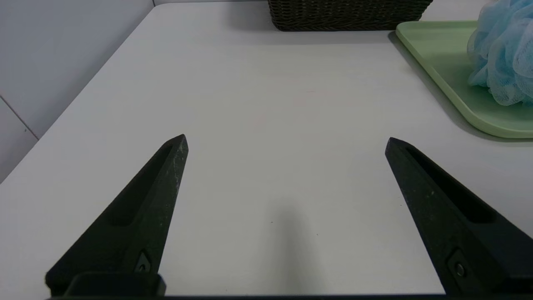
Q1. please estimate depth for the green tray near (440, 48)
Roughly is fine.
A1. 38cm

